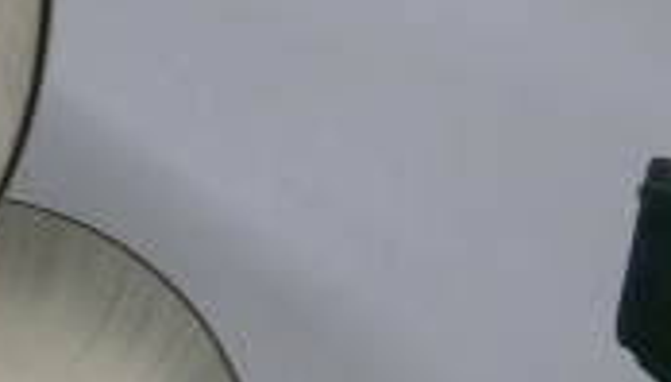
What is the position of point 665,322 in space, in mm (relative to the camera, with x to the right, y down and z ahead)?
(34, 14, 94)

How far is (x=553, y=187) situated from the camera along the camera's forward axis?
297 mm

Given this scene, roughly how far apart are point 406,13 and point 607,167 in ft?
0.380

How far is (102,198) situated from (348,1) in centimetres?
16.4

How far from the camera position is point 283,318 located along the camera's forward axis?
0.788ft

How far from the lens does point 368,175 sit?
291 millimetres

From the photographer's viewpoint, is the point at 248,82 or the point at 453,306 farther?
the point at 248,82

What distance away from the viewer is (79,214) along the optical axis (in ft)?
0.858

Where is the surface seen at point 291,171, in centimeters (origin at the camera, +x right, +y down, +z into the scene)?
(-1.6, -0.7, 28.8)

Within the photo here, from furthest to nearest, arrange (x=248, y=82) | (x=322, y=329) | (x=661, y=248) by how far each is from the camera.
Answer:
(x=248, y=82), (x=322, y=329), (x=661, y=248)

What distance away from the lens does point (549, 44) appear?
1.203ft

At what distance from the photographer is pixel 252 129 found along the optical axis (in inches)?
11.99

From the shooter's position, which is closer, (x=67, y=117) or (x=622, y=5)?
(x=67, y=117)

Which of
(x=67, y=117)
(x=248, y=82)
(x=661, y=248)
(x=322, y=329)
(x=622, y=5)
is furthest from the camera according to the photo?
(x=622, y=5)

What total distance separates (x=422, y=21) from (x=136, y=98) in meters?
0.133

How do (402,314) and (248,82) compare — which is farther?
(248,82)

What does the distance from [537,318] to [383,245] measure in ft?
0.161

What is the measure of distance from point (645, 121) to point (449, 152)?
0.257ft

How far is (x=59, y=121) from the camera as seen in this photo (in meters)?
0.295

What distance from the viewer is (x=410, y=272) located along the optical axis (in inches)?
10.23

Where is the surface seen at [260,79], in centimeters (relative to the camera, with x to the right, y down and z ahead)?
(-3.0, -4.4, 32.9)

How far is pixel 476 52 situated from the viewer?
0.357 m

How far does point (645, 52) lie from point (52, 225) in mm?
264
